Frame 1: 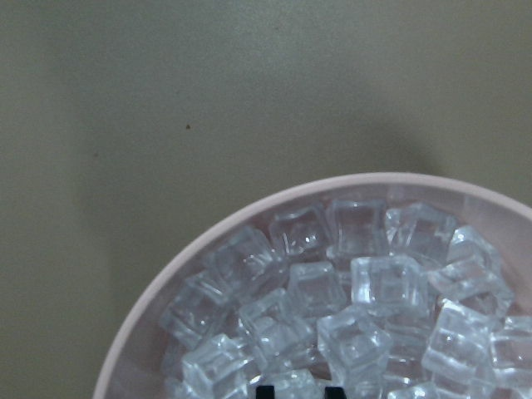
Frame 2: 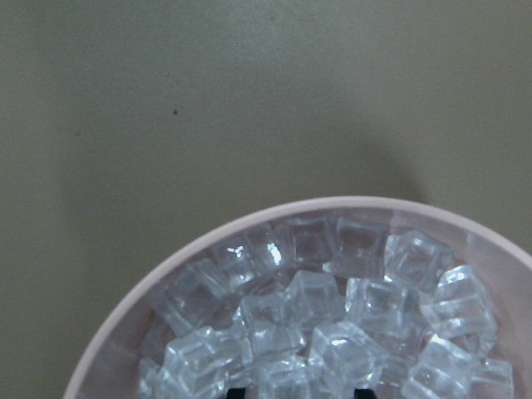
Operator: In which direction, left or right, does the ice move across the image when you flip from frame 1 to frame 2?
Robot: right
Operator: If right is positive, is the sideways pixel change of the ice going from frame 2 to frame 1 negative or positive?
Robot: negative
